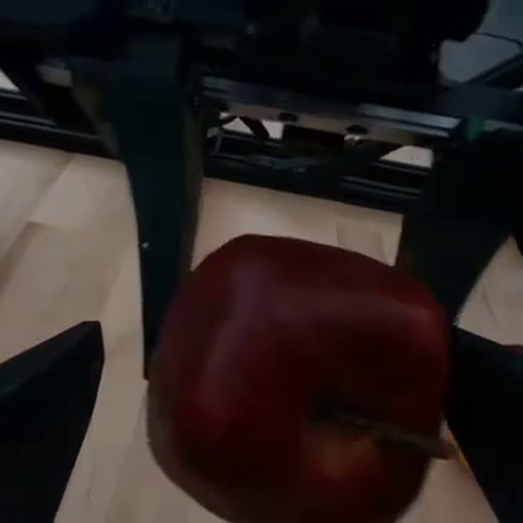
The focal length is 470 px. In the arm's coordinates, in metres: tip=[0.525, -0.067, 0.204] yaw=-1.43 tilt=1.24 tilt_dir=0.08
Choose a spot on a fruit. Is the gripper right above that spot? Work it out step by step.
Fruit: at (299, 371)
Spot straight below the gripper: (273, 348)
Offset right in the image ≈ 0.000 m
Offset up in the image ≈ -0.019 m
Image right, in the arm's axes = (cos(yaw), sin(yaw)) = (cos(-1.43), sin(-1.43)) = (0.140, -0.990)
Image up, in the arm's axes = (-sin(yaw), cos(yaw)) = (0.990, 0.140)
Move = offset right × image right + offset up × image up = 0.000 × (0.140, -0.990) + (-0.019) × (0.990, 0.140) = (-0.019, -0.003) m
Goal = tip + move = (0.525, -0.067) + (-0.019, -0.003) = (0.506, -0.070) m
Distance to move = √((-0.019)² + (-0.003)²) = 0.019 m
Lined up (within 0.02 m)? 0.019 < 0.02, so yes
